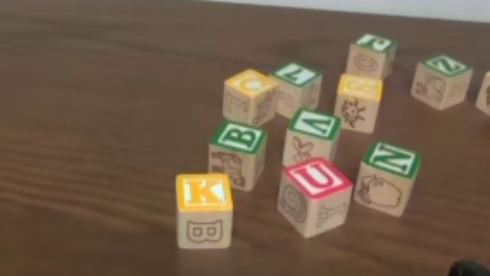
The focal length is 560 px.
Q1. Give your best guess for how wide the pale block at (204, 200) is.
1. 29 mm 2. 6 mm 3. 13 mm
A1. 1. 29 mm

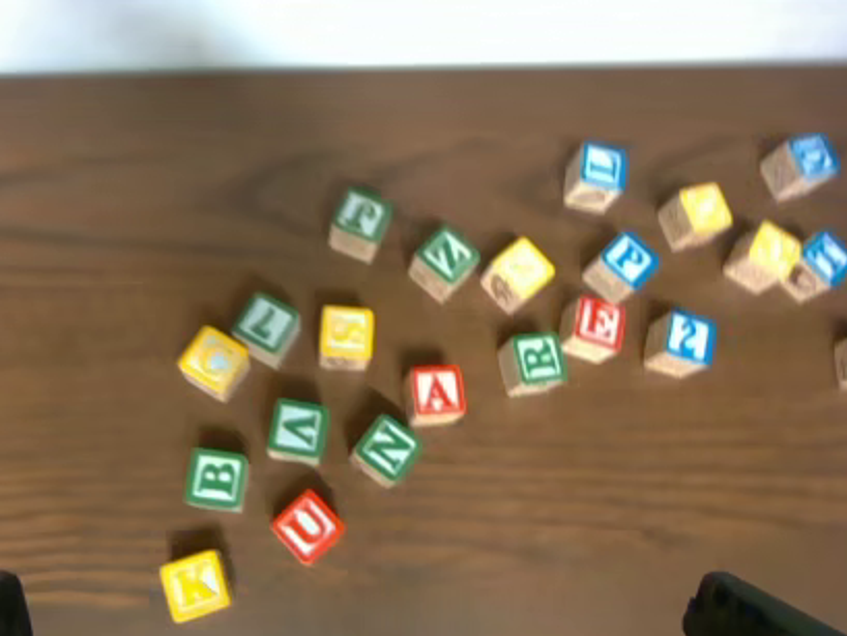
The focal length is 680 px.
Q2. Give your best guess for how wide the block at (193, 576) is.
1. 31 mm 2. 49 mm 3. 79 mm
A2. 1. 31 mm

